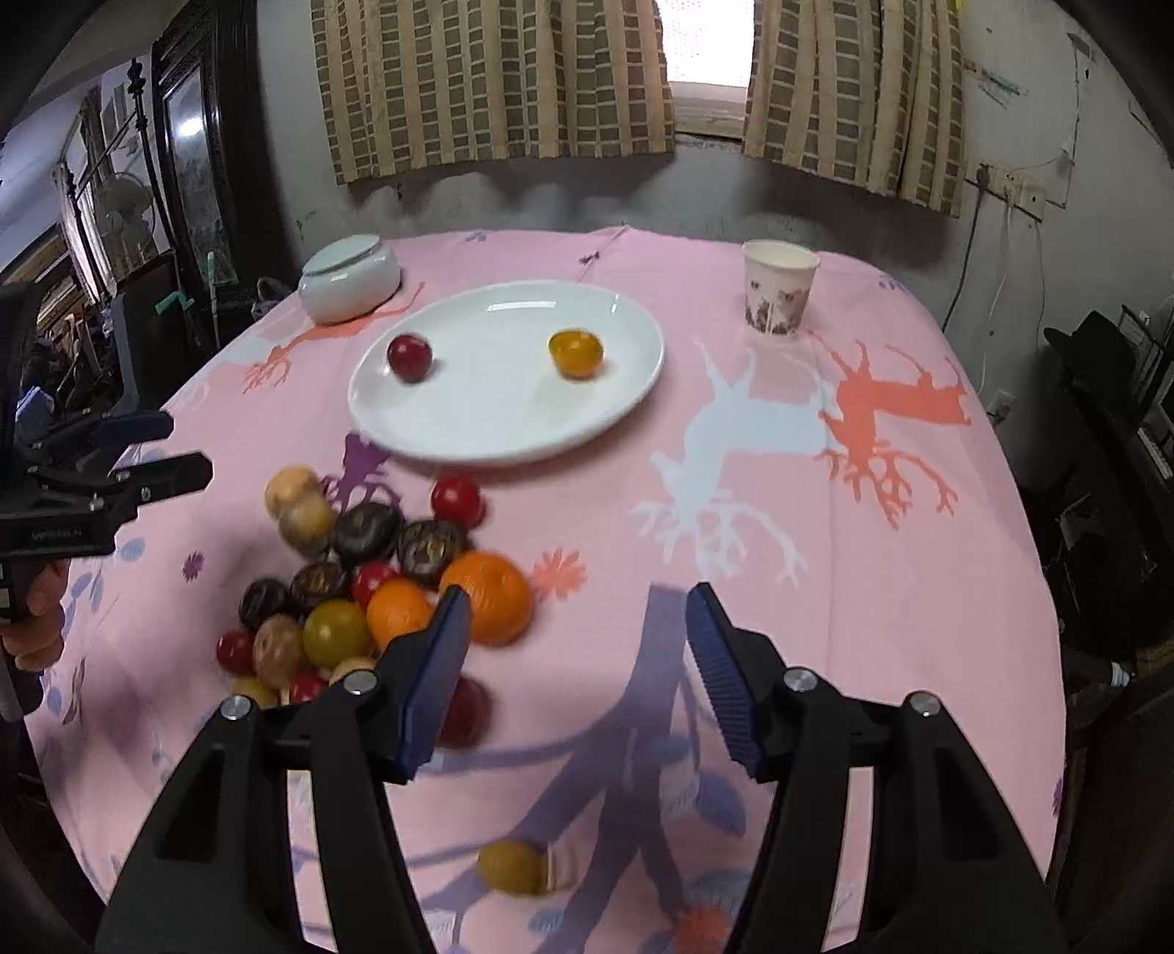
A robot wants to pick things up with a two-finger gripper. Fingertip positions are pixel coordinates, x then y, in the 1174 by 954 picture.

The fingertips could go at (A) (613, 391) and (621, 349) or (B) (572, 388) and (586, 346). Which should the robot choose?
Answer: B

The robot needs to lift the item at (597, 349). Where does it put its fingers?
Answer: [[533, 362], [621, 364]]

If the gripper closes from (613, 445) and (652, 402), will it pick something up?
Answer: No

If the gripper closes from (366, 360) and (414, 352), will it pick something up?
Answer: Yes

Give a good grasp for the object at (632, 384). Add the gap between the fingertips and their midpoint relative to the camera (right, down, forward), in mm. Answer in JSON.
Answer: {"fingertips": [[605, 407], [663, 440]], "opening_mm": 51, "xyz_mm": [35, -38, 304]}

